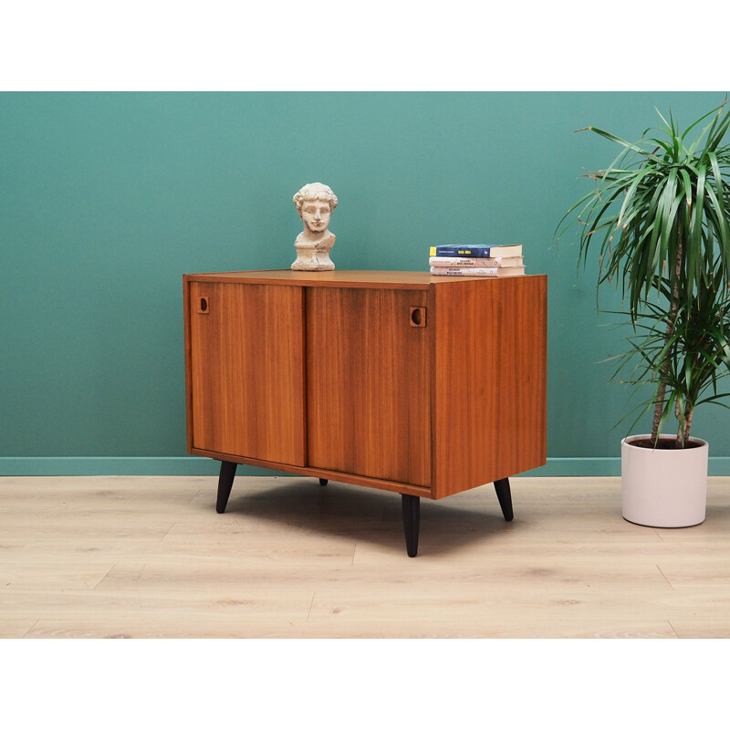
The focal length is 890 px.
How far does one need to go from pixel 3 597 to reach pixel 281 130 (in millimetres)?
2070

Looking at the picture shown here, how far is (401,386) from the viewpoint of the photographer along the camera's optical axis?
276 centimetres

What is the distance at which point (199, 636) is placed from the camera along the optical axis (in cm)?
224

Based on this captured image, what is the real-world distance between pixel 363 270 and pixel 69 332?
4.16 ft

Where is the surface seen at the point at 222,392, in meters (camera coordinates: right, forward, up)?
(-0.52, 3.23, -0.10)

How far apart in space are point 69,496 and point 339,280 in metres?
1.46

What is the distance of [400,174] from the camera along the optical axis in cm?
361

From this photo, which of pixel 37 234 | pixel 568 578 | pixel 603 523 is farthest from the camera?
pixel 37 234

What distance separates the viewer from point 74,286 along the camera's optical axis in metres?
3.73

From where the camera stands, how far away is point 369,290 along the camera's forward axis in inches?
111

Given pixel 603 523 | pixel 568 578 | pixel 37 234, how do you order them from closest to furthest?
1. pixel 568 578
2. pixel 603 523
3. pixel 37 234

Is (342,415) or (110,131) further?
(110,131)

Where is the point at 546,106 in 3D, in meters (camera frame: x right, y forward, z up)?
(0.72, 3.54, 1.03)

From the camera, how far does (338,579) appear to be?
2.61 metres

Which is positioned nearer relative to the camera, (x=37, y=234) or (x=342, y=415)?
(x=342, y=415)

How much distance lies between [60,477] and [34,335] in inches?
24.0

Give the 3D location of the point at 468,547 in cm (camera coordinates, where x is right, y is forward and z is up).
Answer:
(34, 290, -59)

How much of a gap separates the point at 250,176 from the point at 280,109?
0.29 m

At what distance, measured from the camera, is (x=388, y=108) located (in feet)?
11.8

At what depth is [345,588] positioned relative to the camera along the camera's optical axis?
2545 mm

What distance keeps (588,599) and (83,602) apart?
1.39 metres

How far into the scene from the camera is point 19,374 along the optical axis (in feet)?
12.3

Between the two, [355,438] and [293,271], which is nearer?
[355,438]
